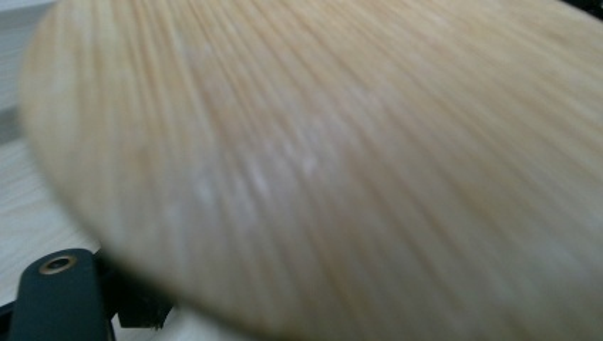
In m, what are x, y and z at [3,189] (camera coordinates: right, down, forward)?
(-0.189, 0.012, 0.195)

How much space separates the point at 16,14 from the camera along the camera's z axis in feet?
1.108

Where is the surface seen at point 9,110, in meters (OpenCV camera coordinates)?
(-0.229, -0.048, 0.241)

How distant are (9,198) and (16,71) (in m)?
0.151

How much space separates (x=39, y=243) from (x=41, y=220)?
1.6cm

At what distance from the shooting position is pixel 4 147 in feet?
0.712

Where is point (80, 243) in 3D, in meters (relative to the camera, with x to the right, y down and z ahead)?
(-0.128, 0.042, 0.177)

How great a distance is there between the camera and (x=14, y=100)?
248mm

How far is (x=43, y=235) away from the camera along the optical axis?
0.178 meters

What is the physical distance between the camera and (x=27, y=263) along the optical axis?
0.167 meters

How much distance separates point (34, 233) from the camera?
0.585 ft

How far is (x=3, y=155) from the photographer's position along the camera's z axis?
0.696ft

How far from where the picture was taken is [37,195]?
0.639ft

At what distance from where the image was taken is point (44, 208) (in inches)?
7.45
